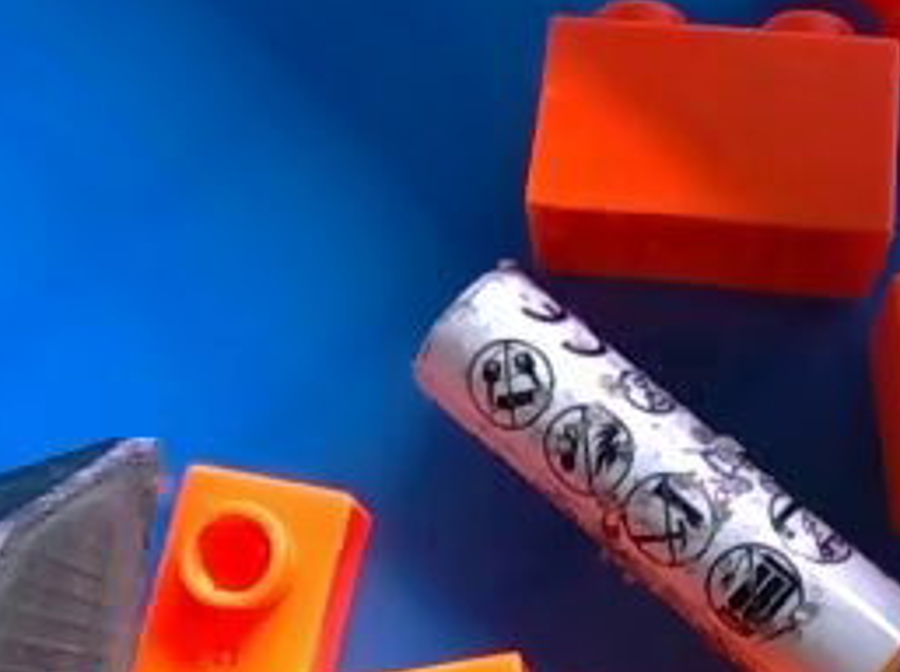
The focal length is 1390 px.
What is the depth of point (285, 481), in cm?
13.0
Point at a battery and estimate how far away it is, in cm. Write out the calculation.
Pixel: (684, 512)
Edges: (616, 563), (723, 438)
Apparent size = sqrt((723 - 616)^2 + (563 - 438)^2) = 165 px
Physical size: about 1.4 cm
Depth = focal length * physical size / apparent size = 1390 * 1.4 / 165 = 11.8 cm
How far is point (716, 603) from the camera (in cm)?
11.2
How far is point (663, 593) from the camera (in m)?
0.12
